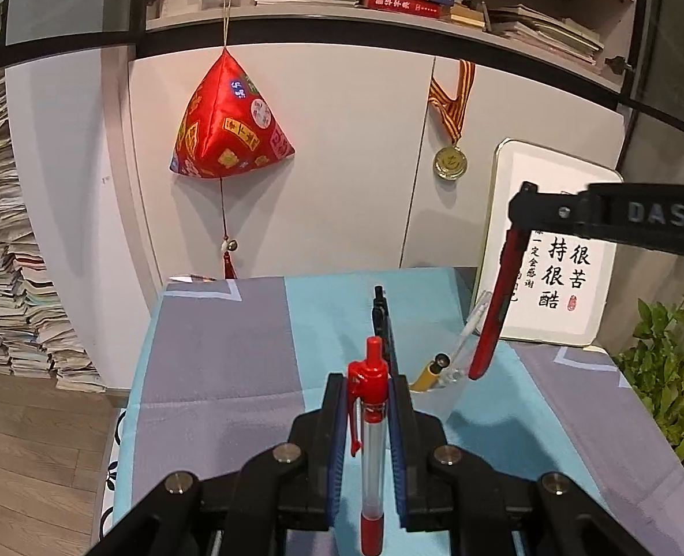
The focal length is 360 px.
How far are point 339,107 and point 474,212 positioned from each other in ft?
1.17

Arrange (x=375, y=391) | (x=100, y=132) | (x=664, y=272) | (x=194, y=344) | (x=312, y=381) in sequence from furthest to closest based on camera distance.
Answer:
1. (x=664, y=272)
2. (x=100, y=132)
3. (x=194, y=344)
4. (x=312, y=381)
5. (x=375, y=391)

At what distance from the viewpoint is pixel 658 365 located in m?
0.46

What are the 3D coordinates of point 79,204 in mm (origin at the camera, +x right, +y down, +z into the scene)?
(-473, -137, 497)

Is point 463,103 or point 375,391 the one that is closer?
point 375,391

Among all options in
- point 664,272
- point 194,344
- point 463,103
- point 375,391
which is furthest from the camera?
point 664,272

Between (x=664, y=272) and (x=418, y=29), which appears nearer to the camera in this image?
(x=418, y=29)

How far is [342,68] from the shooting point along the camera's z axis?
0.51 m

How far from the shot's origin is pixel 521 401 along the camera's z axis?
324 mm

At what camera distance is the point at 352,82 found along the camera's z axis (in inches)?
20.60

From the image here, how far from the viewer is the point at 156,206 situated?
0.60 m

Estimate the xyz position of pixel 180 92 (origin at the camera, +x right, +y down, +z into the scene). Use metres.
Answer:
(-0.272, -0.307, 0.485)

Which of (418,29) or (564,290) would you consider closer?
(564,290)

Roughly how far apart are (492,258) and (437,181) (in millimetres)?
316

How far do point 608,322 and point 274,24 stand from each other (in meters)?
1.07

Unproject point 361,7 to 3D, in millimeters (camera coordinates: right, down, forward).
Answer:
(21, -468, 480)

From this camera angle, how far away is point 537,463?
26.3 centimetres

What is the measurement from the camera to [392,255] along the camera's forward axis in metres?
0.74

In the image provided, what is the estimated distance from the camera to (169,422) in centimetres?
28.4

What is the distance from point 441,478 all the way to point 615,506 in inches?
12.82

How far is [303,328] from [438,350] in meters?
0.16

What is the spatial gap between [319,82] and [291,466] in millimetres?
575

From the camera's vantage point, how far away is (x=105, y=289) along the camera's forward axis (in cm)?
60.8
